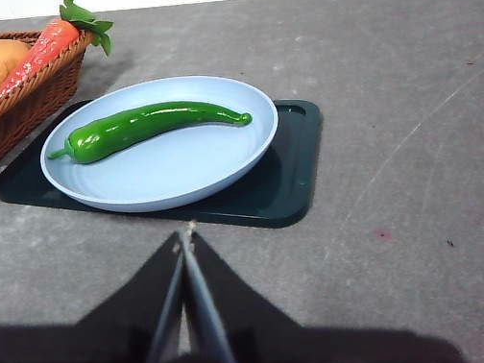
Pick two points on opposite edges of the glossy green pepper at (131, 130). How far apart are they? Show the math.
Physical size ≈ 14.5 cm
Edge pixels: (62, 148), (225, 107)
Size in pixels = √((225 - 62)² + (148 - 107)²) = 168 px
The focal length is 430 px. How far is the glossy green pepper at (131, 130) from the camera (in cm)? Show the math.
Depth = focal length · physical size / size in pixels = 430 · 14.5 / 168 = 37.1 cm
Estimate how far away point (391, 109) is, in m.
0.373
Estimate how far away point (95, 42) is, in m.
0.513
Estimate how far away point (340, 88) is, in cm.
41.8
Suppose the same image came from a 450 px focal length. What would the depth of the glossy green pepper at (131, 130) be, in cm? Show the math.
Depth = focal length · physical size / size in pixels = 450 · 14.5 / 168 = 38.8 cm
